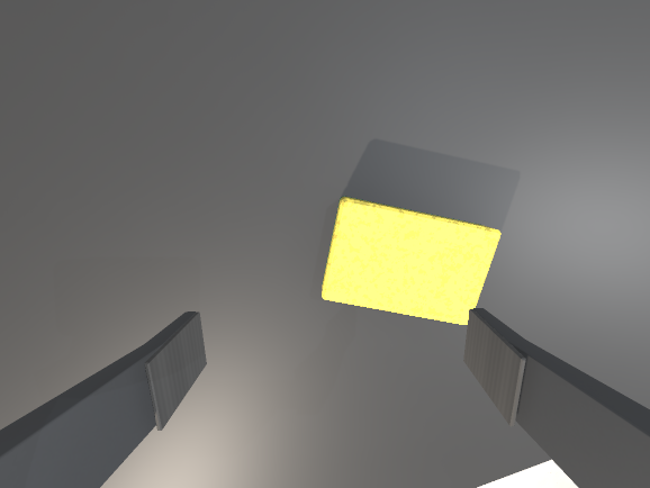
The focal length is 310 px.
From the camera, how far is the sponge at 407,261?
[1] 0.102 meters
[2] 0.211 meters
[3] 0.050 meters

[2] 0.211 meters

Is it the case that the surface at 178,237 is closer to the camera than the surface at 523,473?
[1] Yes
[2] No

[1] Yes

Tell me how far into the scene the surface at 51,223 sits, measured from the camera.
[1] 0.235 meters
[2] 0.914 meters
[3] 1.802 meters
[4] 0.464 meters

[1] 0.235 meters

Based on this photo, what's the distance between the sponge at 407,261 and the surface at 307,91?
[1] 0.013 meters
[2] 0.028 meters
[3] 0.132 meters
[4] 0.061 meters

[3] 0.132 meters

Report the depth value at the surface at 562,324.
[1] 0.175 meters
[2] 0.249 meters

[2] 0.249 meters

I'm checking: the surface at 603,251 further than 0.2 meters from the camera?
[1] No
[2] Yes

[2] Yes

